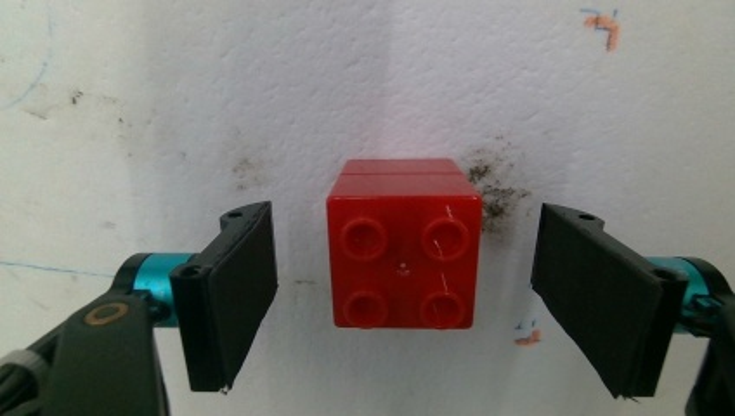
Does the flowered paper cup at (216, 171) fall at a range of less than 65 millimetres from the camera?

not visible

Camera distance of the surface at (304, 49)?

about 102 millimetres

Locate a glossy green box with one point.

no glossy green box in view

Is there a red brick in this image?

yep

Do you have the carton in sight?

nope

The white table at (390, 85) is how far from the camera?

about 104 millimetres

